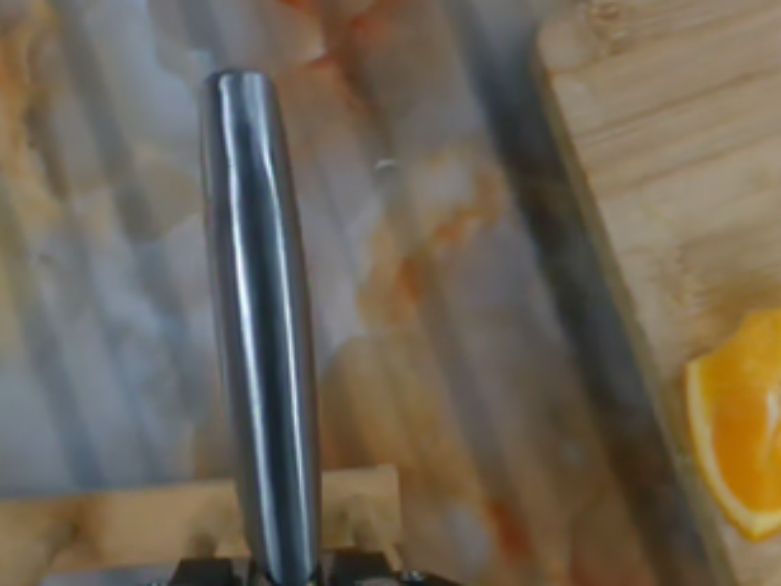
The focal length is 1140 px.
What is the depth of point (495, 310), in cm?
36.7
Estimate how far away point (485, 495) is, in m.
0.36
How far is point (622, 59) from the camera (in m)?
0.35
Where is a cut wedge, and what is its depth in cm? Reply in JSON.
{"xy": [741, 379], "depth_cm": 32.2}
